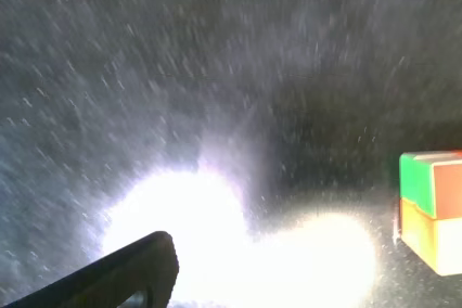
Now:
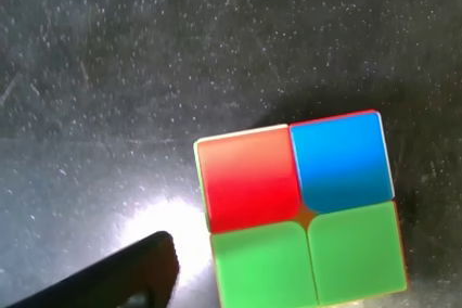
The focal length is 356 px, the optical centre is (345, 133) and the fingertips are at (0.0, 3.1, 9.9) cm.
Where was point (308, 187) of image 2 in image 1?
out of view
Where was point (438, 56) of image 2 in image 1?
out of view
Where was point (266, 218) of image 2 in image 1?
out of view
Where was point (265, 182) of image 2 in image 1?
out of view
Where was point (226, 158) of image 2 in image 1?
[447, 176]
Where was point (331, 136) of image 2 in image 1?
out of view
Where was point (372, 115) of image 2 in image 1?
out of view
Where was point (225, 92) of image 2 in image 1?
[396, 122]
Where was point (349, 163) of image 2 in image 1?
out of view
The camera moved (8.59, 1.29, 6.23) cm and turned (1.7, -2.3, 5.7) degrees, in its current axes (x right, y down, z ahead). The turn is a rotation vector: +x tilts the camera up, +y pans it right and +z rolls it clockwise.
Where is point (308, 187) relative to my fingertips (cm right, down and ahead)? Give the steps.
Same point in image 1: out of view, so can't triangulate
Depth by eye ≈ 9.6 cm
Right of the camera = (x − centre x) × depth / focal length = (308 − 345) × 9.6 / 356 = -1.0 cm
Down from the camera = (y − centre y) × depth / focal length = (187 − 133) × 9.6 / 356 = 1.5 cm
Offset = (right, down, depth) − fingertips = (-1.0, 1.5, 9.6) − (0.0, 3.1, 9.9) = (-1.0, -1.6, -0.3) cm
Between the fingers? maybe
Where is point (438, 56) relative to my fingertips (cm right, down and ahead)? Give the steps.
Same point in image 1: out of view, so can't triangulate
Depth by eye ≈ 15.4 cm
Right of the camera = (x − centre x) × depth / focal length = (438 − 345) × 15.4 / 356 = 4.0 cm
Down from the camera = (y − centre y) × depth / focal length = (56 − 133) × 15.4 / 356 = -3.3 cm
Offset = (right, down, depth) − fingertips = (4.0, -3.3, 15.4) − (0.0, 3.1, 9.9) = (4.0, -6.4, 5.5) cm
Between the fingers? no
